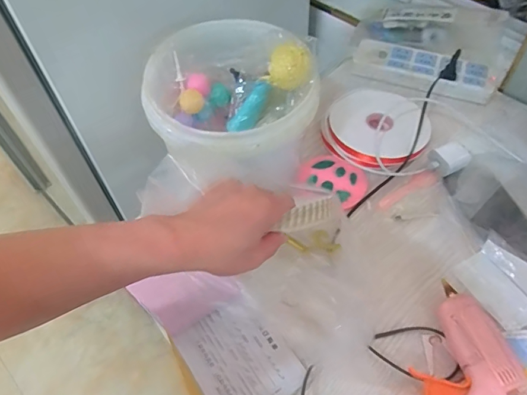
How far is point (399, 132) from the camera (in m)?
0.630
